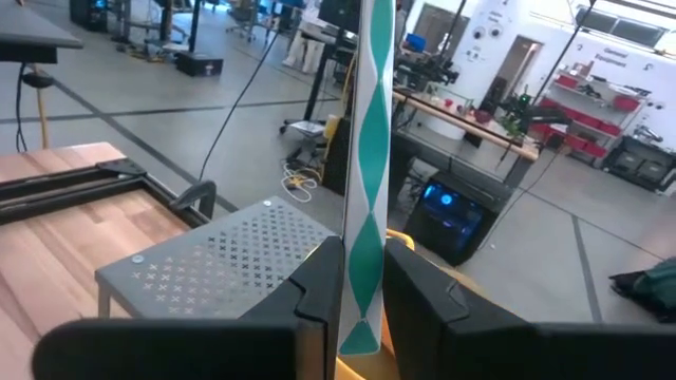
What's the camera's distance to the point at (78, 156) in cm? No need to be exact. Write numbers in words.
Sixty-five centimetres
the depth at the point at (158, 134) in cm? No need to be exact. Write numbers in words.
Two hundred seventy centimetres
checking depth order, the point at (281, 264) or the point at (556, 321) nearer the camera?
The point at (281, 264)
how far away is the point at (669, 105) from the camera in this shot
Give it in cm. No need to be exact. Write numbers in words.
Four hundred fifty-three centimetres
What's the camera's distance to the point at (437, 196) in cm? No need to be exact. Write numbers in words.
Two hundred forty-five centimetres
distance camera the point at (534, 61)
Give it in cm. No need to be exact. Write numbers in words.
Four hundred forty-seven centimetres
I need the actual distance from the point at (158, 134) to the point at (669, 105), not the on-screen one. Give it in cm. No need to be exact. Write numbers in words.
Six hundred eighteen centimetres
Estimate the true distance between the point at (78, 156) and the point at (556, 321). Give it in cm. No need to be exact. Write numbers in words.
Two hundred sixty-four centimetres
